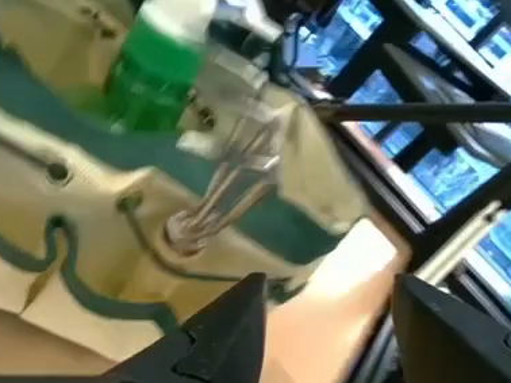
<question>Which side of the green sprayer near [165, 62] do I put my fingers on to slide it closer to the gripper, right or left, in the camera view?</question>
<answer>left</answer>
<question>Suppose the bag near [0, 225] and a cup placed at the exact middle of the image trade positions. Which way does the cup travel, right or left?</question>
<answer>left</answer>
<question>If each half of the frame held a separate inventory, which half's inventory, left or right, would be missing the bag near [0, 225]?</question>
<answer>right</answer>
